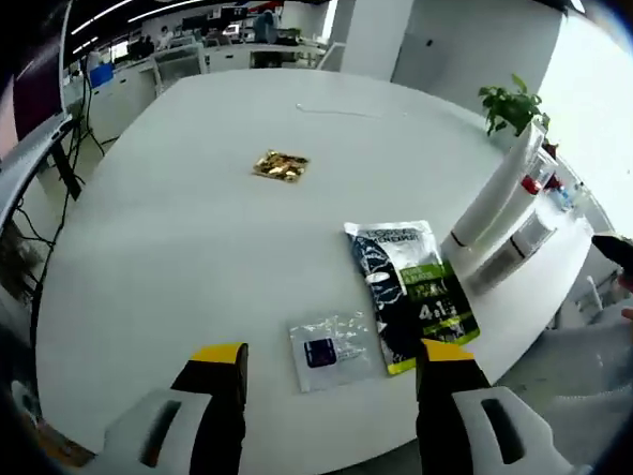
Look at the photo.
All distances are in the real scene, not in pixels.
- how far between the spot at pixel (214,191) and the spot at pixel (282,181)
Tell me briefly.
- It comes to 3.4 inches.
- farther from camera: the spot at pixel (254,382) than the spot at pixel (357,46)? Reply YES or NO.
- NO
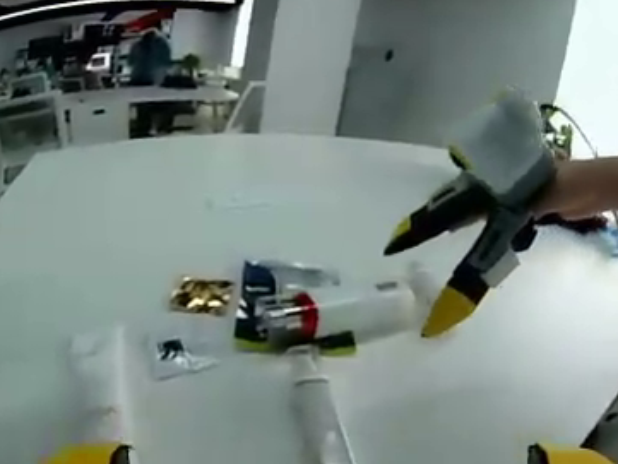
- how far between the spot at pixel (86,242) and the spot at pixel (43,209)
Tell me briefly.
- It comes to 7.5 inches.
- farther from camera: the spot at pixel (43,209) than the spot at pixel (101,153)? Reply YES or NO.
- NO
